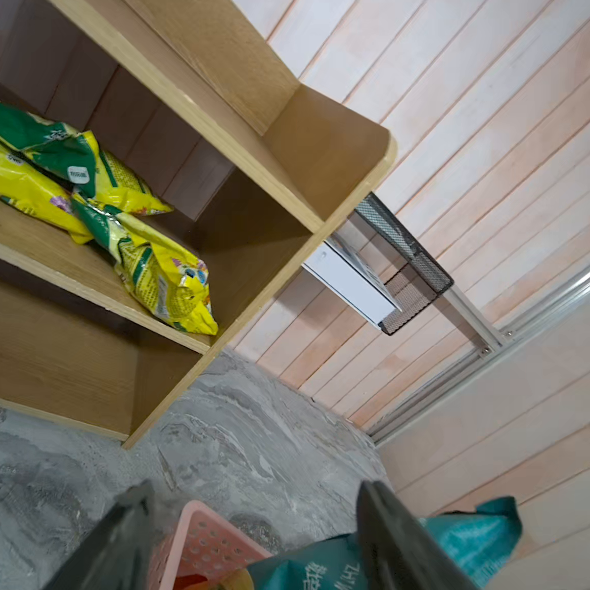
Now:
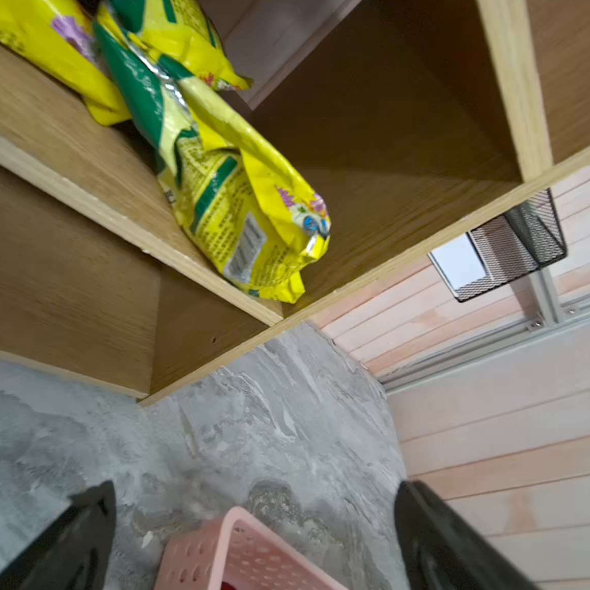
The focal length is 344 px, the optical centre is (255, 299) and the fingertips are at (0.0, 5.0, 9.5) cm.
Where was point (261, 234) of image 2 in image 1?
[165, 283]
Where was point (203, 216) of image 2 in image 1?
[137, 281]
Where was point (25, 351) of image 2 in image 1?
[35, 404]
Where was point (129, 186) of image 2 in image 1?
[95, 273]
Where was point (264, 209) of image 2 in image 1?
[163, 269]
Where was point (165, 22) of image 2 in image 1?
[111, 187]
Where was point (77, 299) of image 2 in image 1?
[71, 368]
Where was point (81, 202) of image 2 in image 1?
[66, 284]
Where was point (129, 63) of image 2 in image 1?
[89, 212]
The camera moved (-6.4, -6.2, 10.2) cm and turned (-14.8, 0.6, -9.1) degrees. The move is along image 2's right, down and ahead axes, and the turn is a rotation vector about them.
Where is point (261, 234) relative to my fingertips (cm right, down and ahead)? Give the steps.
In image 1: (165, 283)
Lens distortion: small
Corrected for the turn = (165, 283) rotated by (14.8, -0.6, 9.1) degrees = (167, 175)
Parallax in x = 167 − 261 = -94 px
Pixels from centre = 167 − 255 = -88 px
Depth = (focal length × move right − pixels from centre × move ahead) ÷ parallax = (344 × (-6.4) − (-88) × 10.2) ÷ (-94) = (-2201.6 − (-897.6)) ÷ (-94) = -1304 ÷ (-94) = 13.9 cm
Right of the camera ≈ 0.2 cm
Down from the camera ≈ -2.4 cm
Offset = (right, down, depth) − fingertips = (0.2, -2.4, 13.9) − (0.0, 5.0, 9.5) = (0.2, -7.4, 4.4) cm
If I closed now, would that point be between the fingertips? no
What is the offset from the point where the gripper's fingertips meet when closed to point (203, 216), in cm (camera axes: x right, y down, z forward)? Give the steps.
In image 1: (137, 281)
Lens distortion: small
Corrected for the turn = (137, 281) rotated by (14.8, -0.6, 9.1) degrees = (138, 168)
Parallax in x = 138 − 203 = -65 px
Pixels from centre = 138 − 255 = -117 px
Depth = (focal length × move right − pixels from centre × move ahead) ÷ parallax = (344 × (-6.4) − (-117) × 10.2) ÷ (-65) = (-2201.6 − (-1193.4)) ÷ (-65) = -1008.2 ÷ (-65) = 15.5 cm
Right of the camera ≈ -2.4 cm
Down from the camera ≈ -3.5 cm
Offset = (right, down, depth) − fingertips = (-2.4, -3.5, 15.5) − (0.0, 5.0, 9.5) = (-2.4, -8.5, 6.0) cm
If I closed now, would that point be between the fingertips? no
